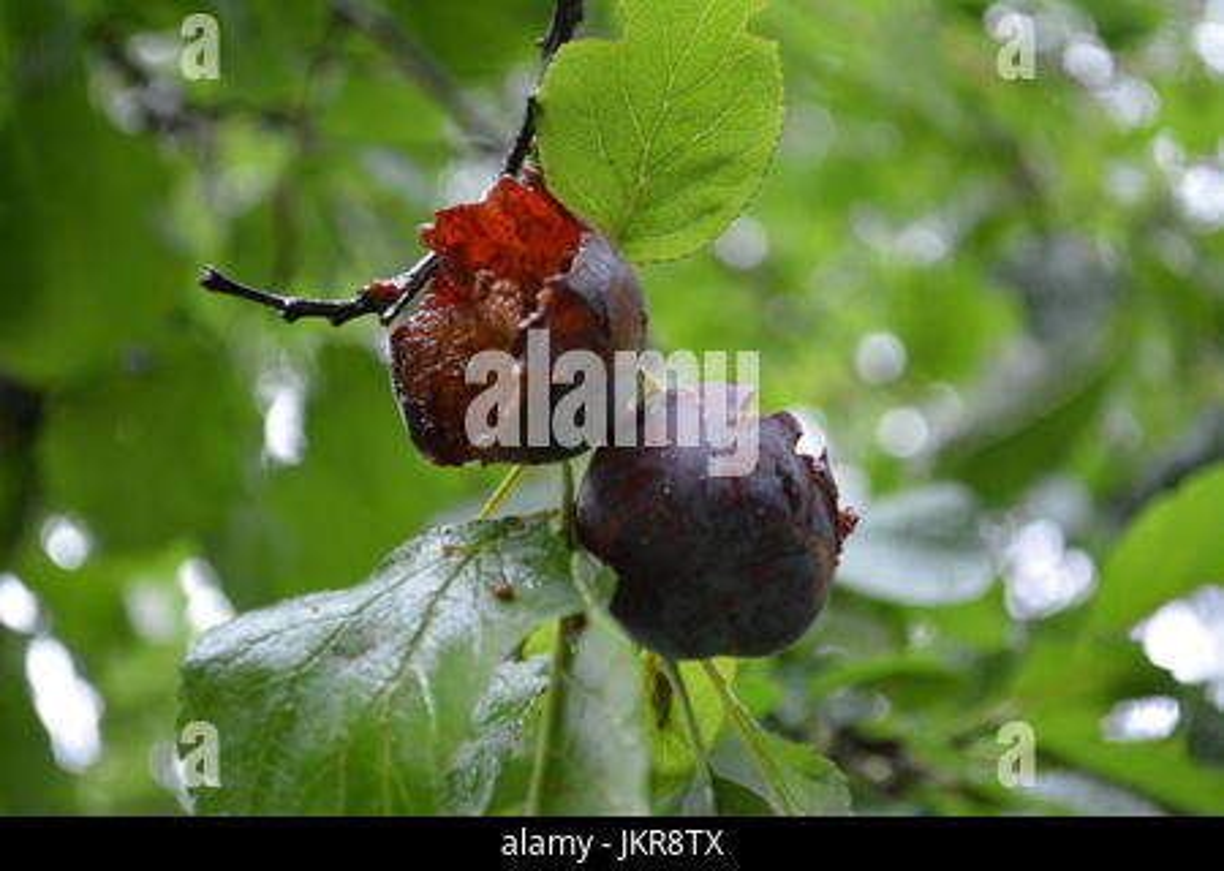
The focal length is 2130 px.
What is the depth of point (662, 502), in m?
0.282
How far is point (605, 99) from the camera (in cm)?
30.0
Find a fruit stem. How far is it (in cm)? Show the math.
Position in the image: (749, 738)
Edge pixels: (705, 660), (792, 815)
Span in pixels = sqrt((792 - 705)**2 + (815 - 660)**2) = 178 px
Actual span ~ 2.6 cm
Depth = focal length * actual span / span in pixels = 2130 * 2.6 / 178 = 31.1 cm
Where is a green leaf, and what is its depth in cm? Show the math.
Position in the image: (379, 679)
Edge pixels: (197, 790), (567, 570)
Span in pixels = sqrt((567 - 197)**2 + (790 - 570)**2) = 430 px
Actual span ~ 5.7 cm
Depth = focal length * actual span / span in pixels = 2130 * 5.7 / 430 = 28.2 cm
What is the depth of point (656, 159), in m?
0.304
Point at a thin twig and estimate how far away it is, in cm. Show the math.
Position in the image: (686, 714)
Edge pixels: (667, 657), (711, 782)
Span in pixels = sqrt((711 - 667)**2 + (782 - 657)**2) = 133 px
Actual span ~ 1.8 cm
Depth = focal length * actual span / span in pixels = 2130 * 1.8 / 133 = 28.8 cm
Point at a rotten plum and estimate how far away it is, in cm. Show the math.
Position in the image: (499, 311)
Edge pixels: (420, 450), (572, 216)
Span in pixels = sqrt((572 - 420)**2 + (450 - 216)**2) = 279 px
Actual span ~ 3.8 cm
Depth = focal length * actual span / span in pixels = 2130 * 3.8 / 279 = 29.0 cm
